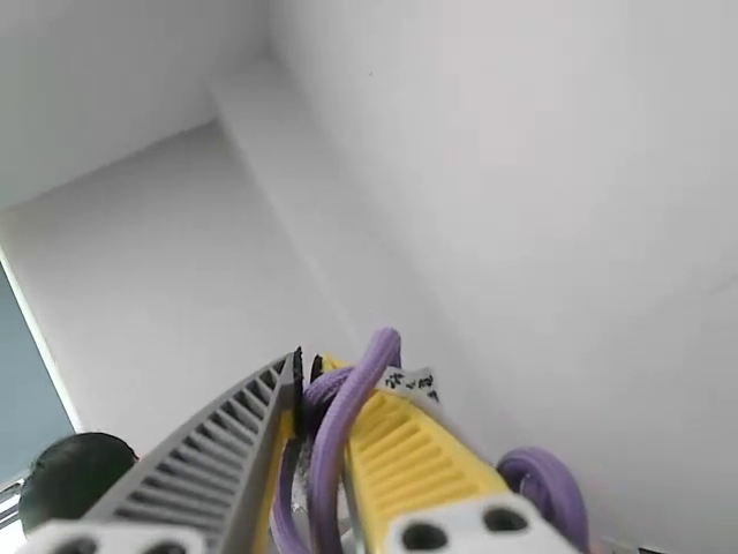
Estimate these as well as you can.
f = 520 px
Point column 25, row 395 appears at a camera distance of 185.4 centimetres.
